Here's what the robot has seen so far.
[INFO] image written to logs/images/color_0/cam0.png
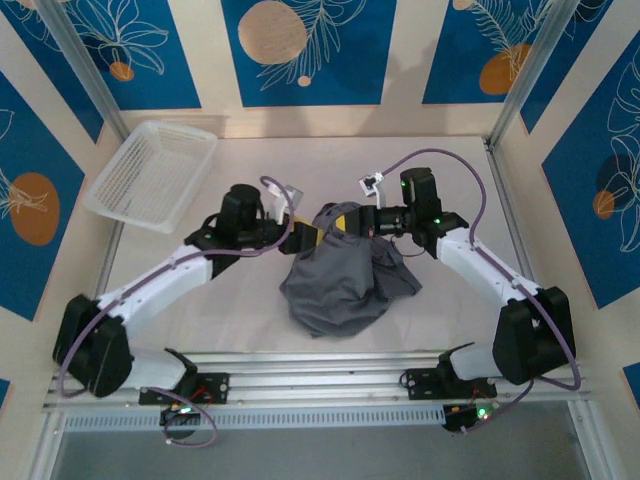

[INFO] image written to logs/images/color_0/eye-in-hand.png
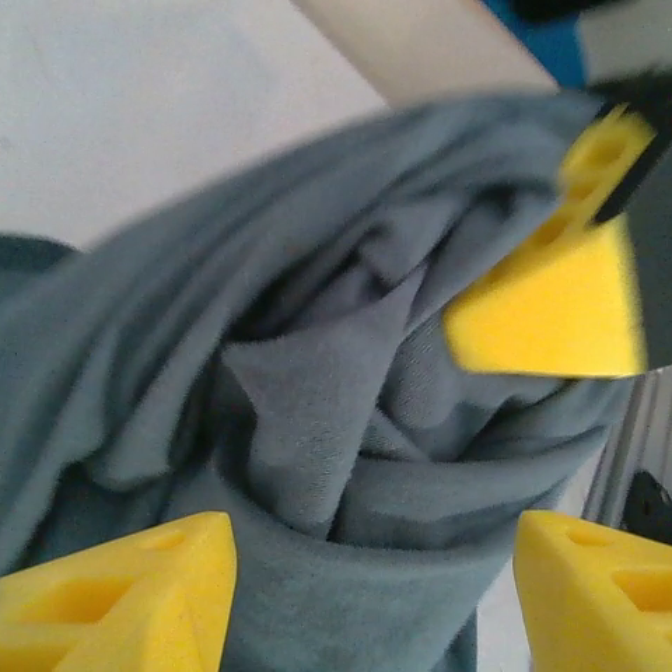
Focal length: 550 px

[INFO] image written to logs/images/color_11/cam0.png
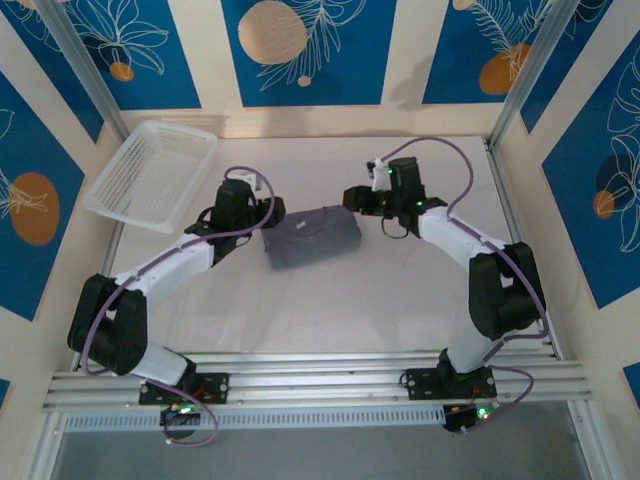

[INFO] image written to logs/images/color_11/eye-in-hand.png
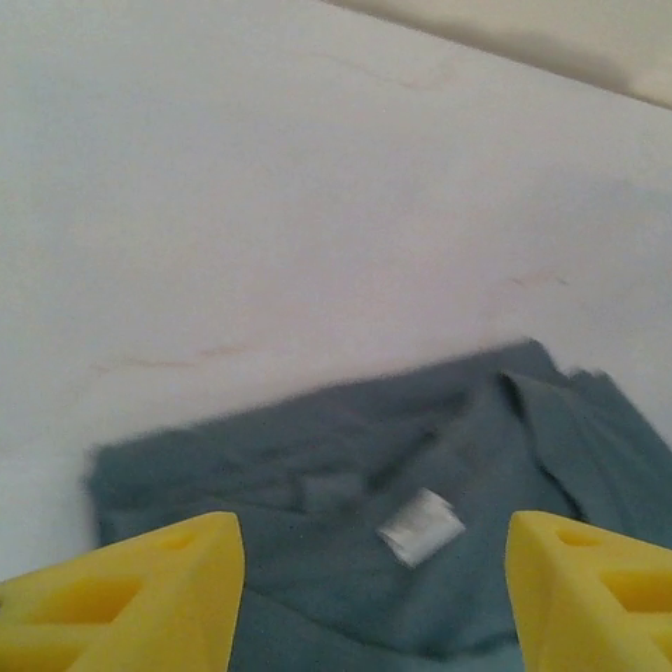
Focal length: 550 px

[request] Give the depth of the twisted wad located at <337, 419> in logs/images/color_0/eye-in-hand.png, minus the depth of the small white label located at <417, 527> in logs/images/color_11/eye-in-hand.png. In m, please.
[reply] -0.10m
